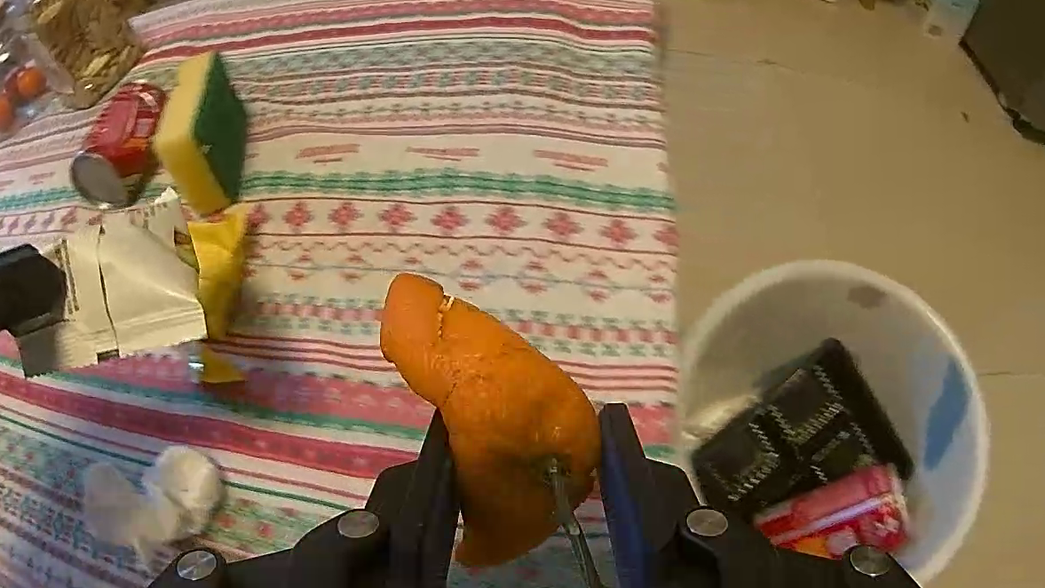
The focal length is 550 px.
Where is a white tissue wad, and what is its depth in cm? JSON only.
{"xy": [162, 497], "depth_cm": 16.9}
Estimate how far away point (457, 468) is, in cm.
10.3
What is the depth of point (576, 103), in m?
0.322
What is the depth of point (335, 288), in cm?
24.9
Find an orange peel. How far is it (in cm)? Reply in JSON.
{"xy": [494, 377], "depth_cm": 10.8}
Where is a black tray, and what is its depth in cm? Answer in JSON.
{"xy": [796, 440], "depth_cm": 29.6}
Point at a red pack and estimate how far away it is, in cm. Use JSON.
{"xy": [841, 515], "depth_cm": 23.2}
